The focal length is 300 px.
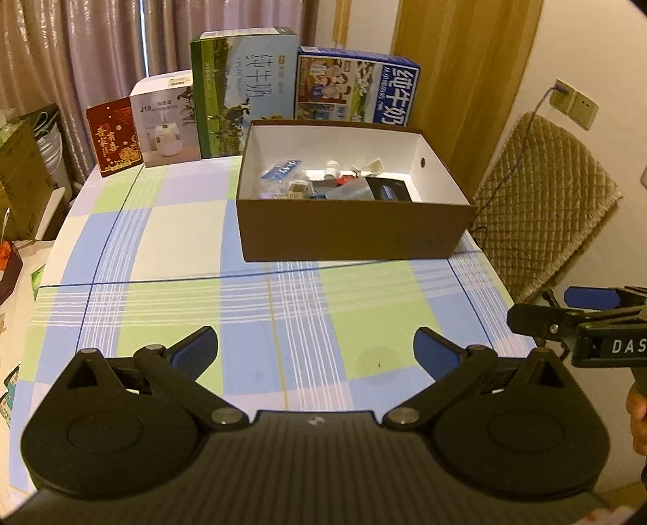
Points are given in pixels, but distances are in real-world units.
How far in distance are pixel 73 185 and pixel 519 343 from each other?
1.985m

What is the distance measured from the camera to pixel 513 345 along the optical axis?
0.373 m

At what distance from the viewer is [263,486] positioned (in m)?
0.040

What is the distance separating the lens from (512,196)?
2.638 ft

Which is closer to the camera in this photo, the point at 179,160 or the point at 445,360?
the point at 445,360

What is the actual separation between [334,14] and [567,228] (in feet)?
3.550

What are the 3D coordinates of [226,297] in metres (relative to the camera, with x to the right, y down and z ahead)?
(-0.123, 0.056, 0.401)

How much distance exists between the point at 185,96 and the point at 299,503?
0.625 metres

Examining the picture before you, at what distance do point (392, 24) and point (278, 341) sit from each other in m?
0.750

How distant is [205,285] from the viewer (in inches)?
16.10

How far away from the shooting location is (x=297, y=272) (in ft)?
1.443

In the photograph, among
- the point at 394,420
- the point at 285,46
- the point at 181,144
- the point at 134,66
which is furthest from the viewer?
the point at 134,66

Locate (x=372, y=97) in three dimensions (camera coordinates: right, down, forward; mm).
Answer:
(130, -360, 610)

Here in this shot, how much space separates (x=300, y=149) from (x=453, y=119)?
0.557m

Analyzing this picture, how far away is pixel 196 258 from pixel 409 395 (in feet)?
1.173

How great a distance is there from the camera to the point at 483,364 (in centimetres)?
7.8

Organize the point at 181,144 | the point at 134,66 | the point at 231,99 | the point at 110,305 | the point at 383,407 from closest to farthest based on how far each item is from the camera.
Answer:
the point at 383,407
the point at 110,305
the point at 231,99
the point at 181,144
the point at 134,66

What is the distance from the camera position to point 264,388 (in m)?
0.321

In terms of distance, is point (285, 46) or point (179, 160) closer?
point (285, 46)

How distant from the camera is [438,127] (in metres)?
0.809

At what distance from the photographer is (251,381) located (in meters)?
0.325

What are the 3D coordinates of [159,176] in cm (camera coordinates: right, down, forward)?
(-33.1, -16.9, 56.5)

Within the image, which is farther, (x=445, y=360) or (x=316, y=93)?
(x=316, y=93)
